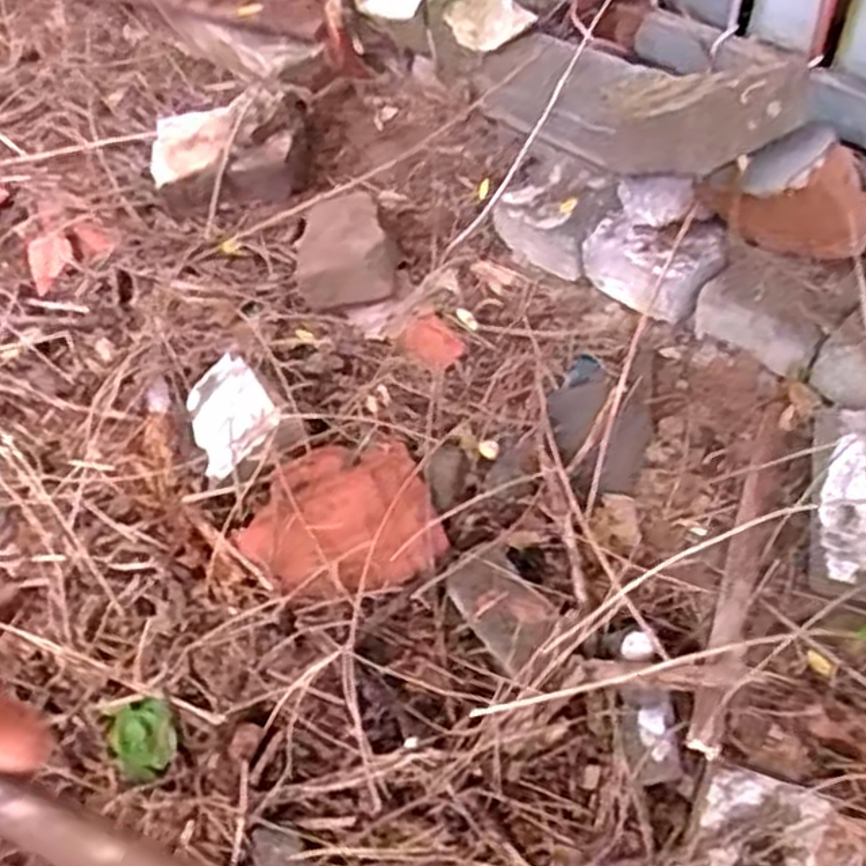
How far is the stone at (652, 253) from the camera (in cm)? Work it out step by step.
Edges: (692, 180), (617, 302)
Actual span ≈ 13.7 cm
Span in pixels = √((692 - 617)² + (302 - 180)²) = 143 px
Focal length ≈ 970 px
Depth = focal length × actual span / span in pixels = 970 × 13.7 / 143 = 92.9 cm
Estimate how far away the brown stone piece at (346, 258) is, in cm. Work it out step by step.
Edges: (345, 193), (345, 309)
Actual span ≈ 12.3 cm
Span in pixels = 309 - 193 = 116 px
Depth = focal length × actual span / span in pixels = 970 × 12.3 / 116 = 102.9 cm
